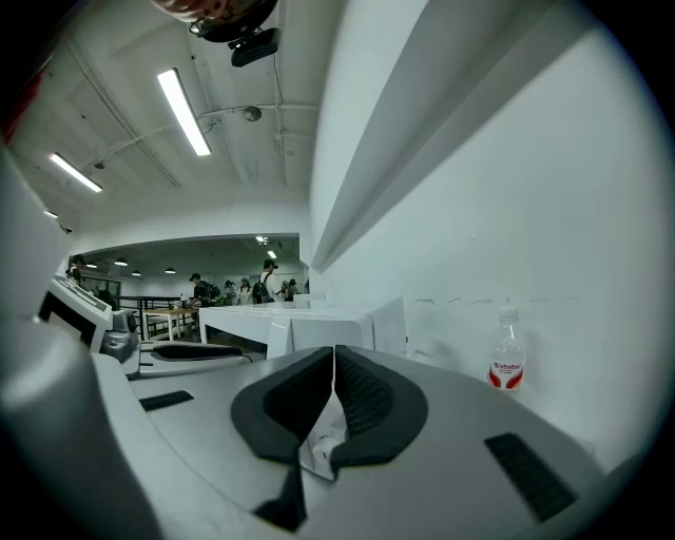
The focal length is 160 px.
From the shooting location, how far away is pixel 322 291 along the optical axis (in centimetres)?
251.8

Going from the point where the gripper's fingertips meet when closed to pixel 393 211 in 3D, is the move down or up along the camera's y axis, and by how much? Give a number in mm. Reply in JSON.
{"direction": "up", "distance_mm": 261}

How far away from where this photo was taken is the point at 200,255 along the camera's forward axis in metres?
4.30

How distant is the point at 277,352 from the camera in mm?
150

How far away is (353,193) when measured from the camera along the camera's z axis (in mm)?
714

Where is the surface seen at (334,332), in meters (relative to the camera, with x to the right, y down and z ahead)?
(-0.001, 0.059, 0.136)

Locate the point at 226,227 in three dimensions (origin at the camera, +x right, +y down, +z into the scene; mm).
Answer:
(-1941, -696, 2470)

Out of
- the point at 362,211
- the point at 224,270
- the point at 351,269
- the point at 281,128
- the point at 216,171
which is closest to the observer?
the point at 362,211

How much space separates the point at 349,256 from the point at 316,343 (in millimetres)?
1000

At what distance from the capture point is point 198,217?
2366 millimetres

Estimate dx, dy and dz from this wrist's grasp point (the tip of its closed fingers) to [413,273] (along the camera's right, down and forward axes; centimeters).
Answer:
(25.5, -3.1, 37.3)

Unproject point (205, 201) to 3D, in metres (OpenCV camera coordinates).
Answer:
(-2.487, -1.230, 2.423)

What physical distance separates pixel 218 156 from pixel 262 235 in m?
1.59

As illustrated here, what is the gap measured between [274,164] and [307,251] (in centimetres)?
162.2

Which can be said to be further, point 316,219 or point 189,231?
point 189,231

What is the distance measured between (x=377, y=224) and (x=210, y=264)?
5550 mm

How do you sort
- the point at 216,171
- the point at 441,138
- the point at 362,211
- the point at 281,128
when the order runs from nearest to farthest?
1. the point at 441,138
2. the point at 362,211
3. the point at 281,128
4. the point at 216,171

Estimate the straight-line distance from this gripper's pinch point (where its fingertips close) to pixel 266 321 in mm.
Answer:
97

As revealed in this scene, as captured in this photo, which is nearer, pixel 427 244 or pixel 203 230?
pixel 427 244

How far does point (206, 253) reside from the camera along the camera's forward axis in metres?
4.36

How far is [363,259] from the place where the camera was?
88.4 cm

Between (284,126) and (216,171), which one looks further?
(216,171)

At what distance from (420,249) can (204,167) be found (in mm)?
3566

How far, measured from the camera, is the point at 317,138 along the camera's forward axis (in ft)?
4.58

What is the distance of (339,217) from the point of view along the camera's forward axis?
3.169 ft

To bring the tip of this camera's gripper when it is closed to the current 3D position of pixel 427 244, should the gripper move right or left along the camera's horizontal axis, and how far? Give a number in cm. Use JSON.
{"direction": "right", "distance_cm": 26.7}

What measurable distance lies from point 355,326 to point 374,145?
0.55 m
